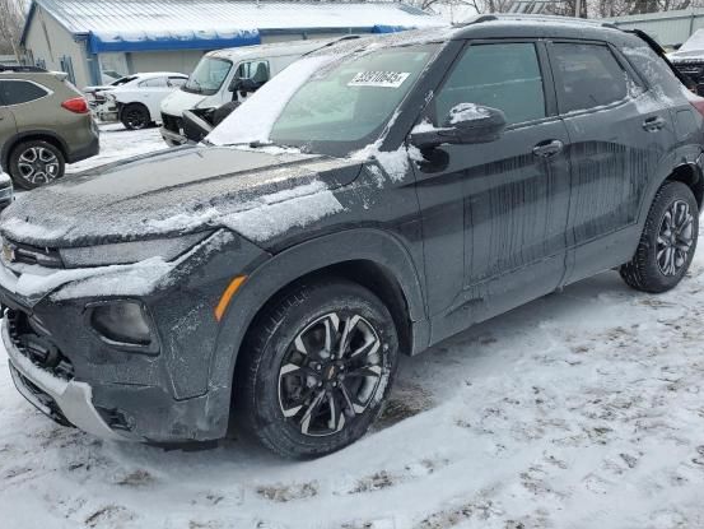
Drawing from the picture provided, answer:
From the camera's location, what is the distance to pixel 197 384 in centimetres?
224

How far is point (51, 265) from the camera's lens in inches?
91.4

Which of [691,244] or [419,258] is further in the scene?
[691,244]

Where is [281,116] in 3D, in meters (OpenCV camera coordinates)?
(-0.38, -0.81, 3.43)

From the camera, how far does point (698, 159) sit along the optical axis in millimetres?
4191

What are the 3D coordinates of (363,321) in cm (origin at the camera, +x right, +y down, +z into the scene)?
(5, 25, 267)

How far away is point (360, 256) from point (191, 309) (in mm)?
749

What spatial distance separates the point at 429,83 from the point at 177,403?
180 centimetres

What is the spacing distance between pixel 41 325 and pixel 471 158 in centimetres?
196

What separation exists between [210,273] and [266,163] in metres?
0.77

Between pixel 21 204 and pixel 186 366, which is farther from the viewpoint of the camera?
pixel 21 204

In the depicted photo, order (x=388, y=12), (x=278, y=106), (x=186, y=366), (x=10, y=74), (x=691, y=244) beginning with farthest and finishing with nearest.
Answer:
(x=388, y=12)
(x=10, y=74)
(x=691, y=244)
(x=278, y=106)
(x=186, y=366)

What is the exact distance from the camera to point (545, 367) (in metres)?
3.38

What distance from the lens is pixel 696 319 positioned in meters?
3.86

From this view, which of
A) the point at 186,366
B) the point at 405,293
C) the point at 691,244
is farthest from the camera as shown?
the point at 691,244

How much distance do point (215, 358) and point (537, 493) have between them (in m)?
1.35

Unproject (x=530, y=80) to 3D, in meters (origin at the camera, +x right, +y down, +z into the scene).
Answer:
(0.96, -0.99, 3.34)

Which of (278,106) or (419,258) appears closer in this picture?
(419,258)

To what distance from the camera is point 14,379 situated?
9.06ft

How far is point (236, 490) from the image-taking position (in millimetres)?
2552

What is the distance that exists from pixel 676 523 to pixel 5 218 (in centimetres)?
296

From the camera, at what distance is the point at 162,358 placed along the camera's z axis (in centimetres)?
216

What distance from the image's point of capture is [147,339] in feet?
7.16
